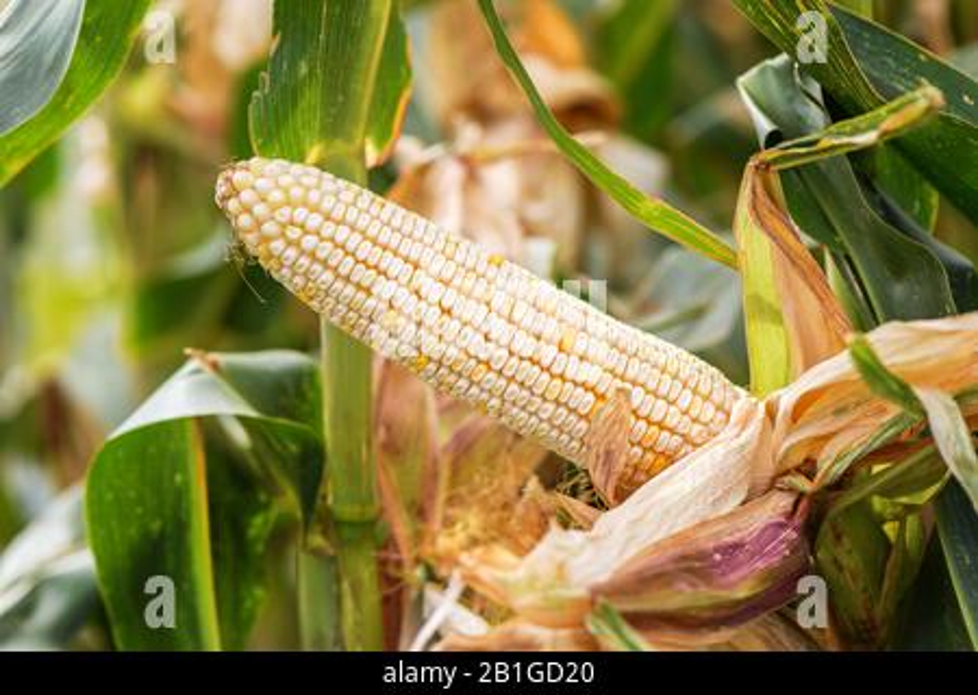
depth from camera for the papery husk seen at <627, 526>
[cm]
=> 74.1 centimeters
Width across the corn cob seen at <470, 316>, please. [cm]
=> 4.5 centimeters
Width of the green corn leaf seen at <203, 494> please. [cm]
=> 8.6 centimeters
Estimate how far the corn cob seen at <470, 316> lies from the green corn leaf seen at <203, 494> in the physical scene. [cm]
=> 22.3 centimeters
